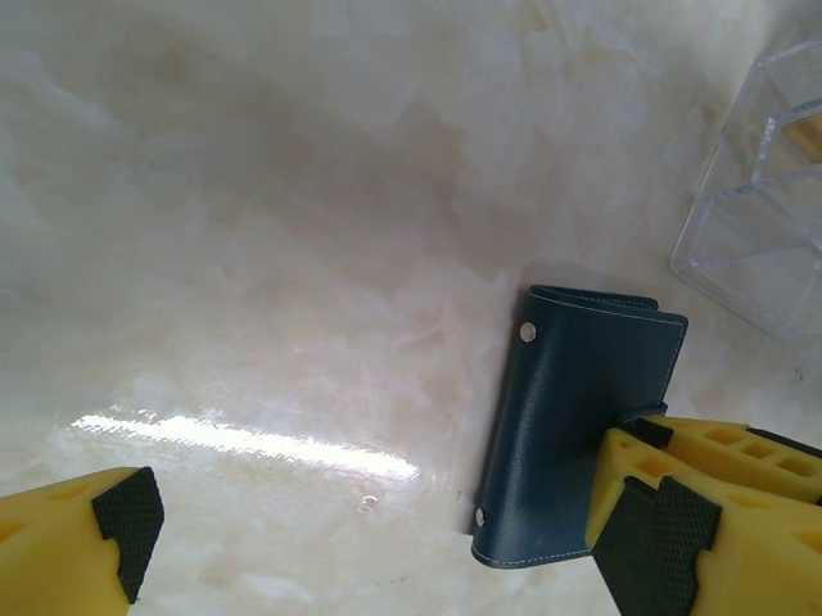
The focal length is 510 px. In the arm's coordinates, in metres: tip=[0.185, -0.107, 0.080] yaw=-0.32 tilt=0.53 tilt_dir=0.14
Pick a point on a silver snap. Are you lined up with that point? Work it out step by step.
Silver snap: at (527, 333)
Where the gripper would land: (300, 378)
Gap right in the picture: about 0.077 m
Gap up in the picture: about 0.009 m
Picture right, in the arm's axes = (cos(yaw), sin(yaw)) = (cos(-0.32), sin(-0.32)) = (0.949, -0.315)
Picture up, in the arm's axes = (-sin(yaw), cos(yaw)) = (0.315, 0.949)
Move = gap right * picture right + gap up * picture up = 0.077 * (0.949, -0.315) + 0.009 * (0.315, 0.949) = (0.076, -0.016) m
Target = tip + move = (0.185, -0.107) + (0.076, -0.016) = (0.261, -0.123) m
Distance to move = sqrt(0.076^2 + (-0.016)^2) = 0.078 m
Lined up (within 0.02 m)? 0.078 >= 0.02, so no
